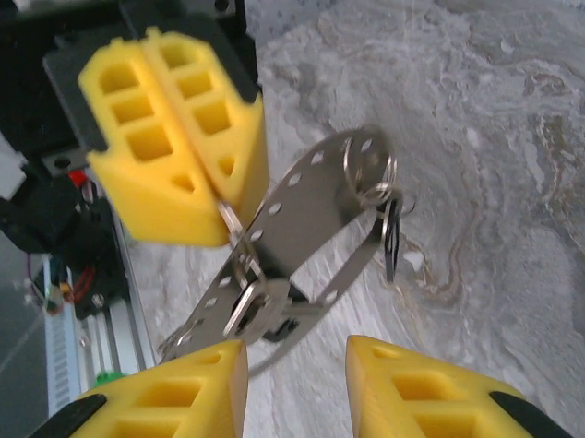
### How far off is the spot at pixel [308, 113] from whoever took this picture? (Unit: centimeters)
approximately 54.5 cm

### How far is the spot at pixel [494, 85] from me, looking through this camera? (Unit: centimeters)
approximately 47.1 cm

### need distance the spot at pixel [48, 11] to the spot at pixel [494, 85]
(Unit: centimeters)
approximately 51.0 cm

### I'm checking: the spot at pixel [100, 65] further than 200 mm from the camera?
nope

